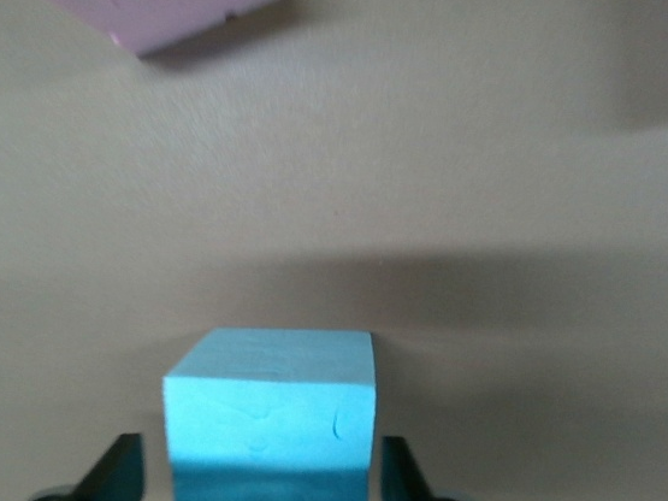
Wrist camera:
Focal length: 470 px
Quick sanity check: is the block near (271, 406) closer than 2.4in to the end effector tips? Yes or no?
Yes
